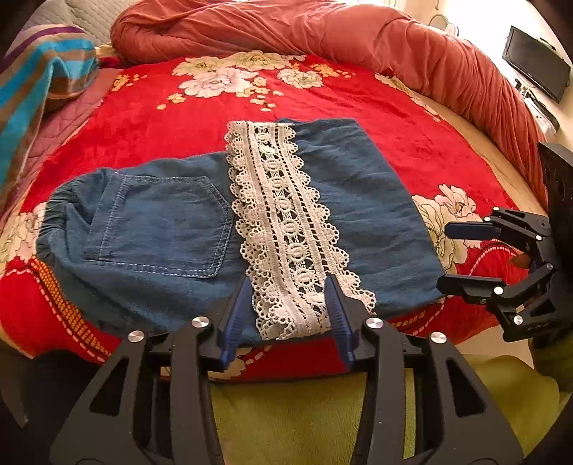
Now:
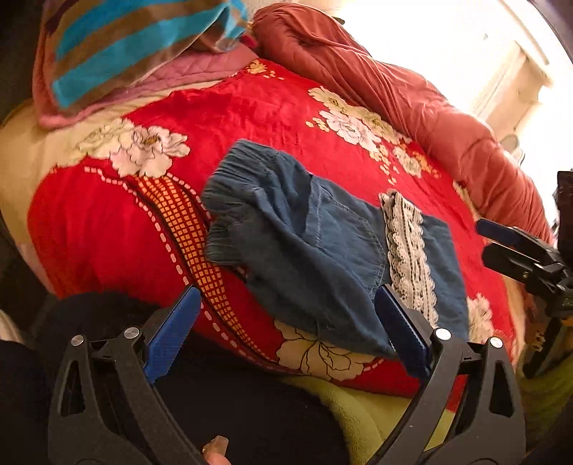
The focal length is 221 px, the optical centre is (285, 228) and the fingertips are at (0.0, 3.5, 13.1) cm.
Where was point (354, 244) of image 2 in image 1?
[185, 215]
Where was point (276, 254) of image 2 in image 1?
[73, 283]
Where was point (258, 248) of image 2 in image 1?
[66, 283]
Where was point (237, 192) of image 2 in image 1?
[45, 244]
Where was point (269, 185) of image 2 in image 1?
[66, 220]
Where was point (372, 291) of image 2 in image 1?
[211, 265]
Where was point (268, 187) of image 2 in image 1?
[65, 223]
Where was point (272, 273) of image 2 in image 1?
[80, 303]
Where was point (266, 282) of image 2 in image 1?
[83, 312]
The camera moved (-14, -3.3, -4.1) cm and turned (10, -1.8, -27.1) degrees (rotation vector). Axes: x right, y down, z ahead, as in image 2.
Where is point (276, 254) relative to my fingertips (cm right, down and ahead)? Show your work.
Match in image 1: (73, 283)
Lens distortion: too large to triangulate
Estimated depth ≈ 13.7 cm
Right of the camera = (x − centre x) × depth ÷ focal length = (276 − 285) × 13.7 ÷ 221 = -0.6 cm
Down from the camera = (y − centre y) × depth ÷ focal length = (254 − 228) × 13.7 ÷ 221 = 1.6 cm
From the fingertips = (right, down, depth) − fingertips = (-0.6, 1.6, 13.7) − (0.0, 3.5, 13.1) = (-0.6, -1.9, 0.6) cm
Between the fingers? maybe
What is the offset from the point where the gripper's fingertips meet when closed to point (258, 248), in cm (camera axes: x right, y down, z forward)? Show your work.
Match in image 1: (66, 283)
Lens distortion: too large to triangulate
Estimated depth ≈ 13.8 cm
Right of the camera = (x − centre x) × depth ÷ focal length = (258 − 285) × 13.8 ÷ 221 = -1.7 cm
Down from the camera = (y − centre y) × depth ÷ focal length = (248 − 228) × 13.8 ÷ 221 = 1.2 cm
From the fingertips = (right, down, depth) − fingertips = (-1.7, 1.2, 13.8) − (0.0, 3.5, 13.1) = (-1.7, -2.3, 0.7) cm
Between the fingers? no
